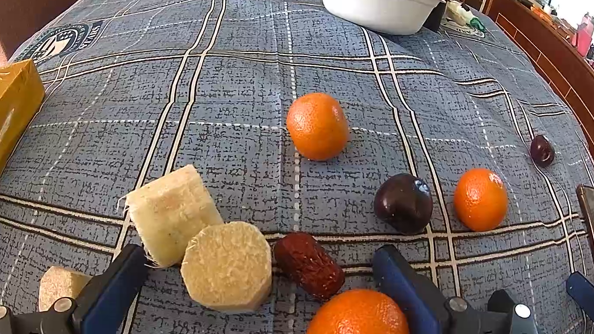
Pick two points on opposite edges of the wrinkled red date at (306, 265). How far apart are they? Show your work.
Actual span ≈ 1.7 cm
Edges: (292, 280), (325, 249)
Span in pixels = √((325 - 292)² + (280 - 249)²) = 45 px
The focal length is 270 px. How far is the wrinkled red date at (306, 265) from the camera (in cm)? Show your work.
Depth = focal length × actual span / span in pixels = 270 × 1.7 / 45 = 10.2 cm
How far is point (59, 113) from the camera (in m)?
0.17
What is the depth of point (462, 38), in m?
0.27
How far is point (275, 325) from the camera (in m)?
0.09
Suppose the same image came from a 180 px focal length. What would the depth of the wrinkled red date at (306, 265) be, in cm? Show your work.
Depth = focal length × actual span / span in pixels = 180 × 1.7 / 45 = 6.8 cm
